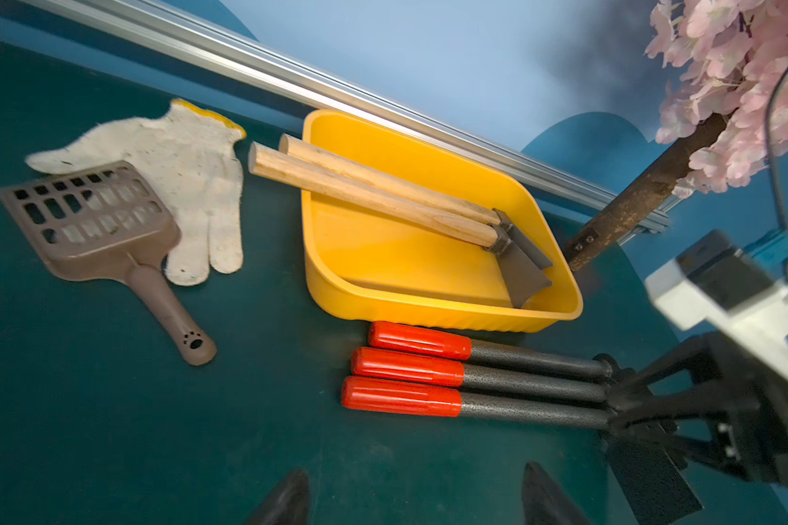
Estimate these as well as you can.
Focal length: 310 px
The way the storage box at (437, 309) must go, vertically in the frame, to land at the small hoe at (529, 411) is down.
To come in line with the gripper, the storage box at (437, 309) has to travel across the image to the left.
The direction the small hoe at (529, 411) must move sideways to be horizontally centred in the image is left.
